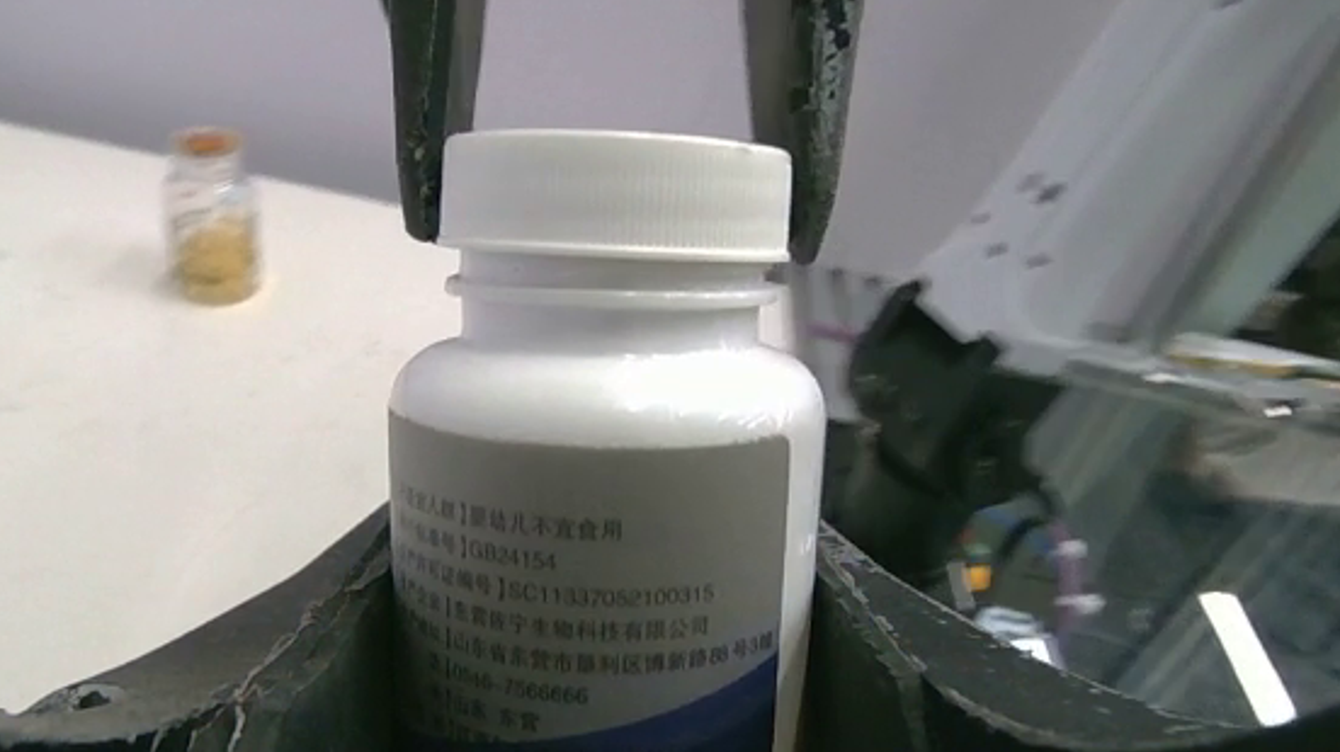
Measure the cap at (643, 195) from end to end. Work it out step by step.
True size ≈ 3.6 cm
Opposite edges: (442, 186), (786, 203)
Apparent size = √((786 − 442)² + (203 − 186)²) = 344 px
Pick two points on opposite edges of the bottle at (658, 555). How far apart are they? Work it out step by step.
True size ≈ 4.7 cm
Opposite edges: (394, 555), (814, 555)
Apparent size = 814 − 394 = 420 px
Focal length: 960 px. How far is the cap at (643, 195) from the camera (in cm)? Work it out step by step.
Distance from the camera = focal length × true size ÷ apparent size = 960 × 3.6 ÷ 344 = 10.0 cm
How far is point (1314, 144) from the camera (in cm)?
64.1
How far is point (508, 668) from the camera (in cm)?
9.9
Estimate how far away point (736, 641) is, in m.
0.10
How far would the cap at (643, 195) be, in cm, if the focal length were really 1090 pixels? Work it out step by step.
Distance from the camera = focal length × true size ÷ apparent size = 1090 × 3.6 ÷ 344 = 11.4 cm
